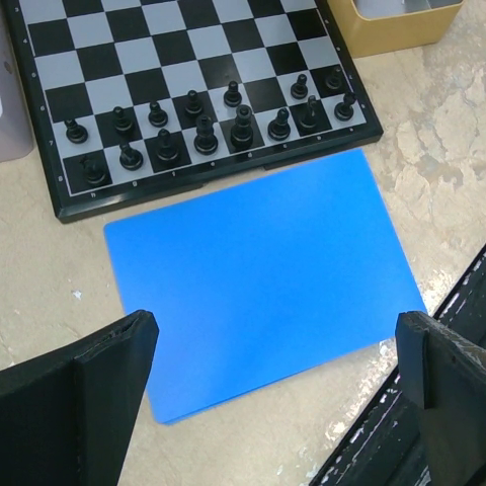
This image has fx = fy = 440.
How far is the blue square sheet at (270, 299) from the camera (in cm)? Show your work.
Physical size ≈ 15.6 cm
Endpoints: (236, 187), (293, 373)
Apparent size = √((293 - 236)² + (373 - 187)²) = 195 px
Distance = focal length · physical size / apparent size = 440 · 15.6 / 195 = 35.2 cm
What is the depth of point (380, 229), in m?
0.367
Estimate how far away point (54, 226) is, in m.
0.337
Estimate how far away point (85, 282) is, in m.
0.330
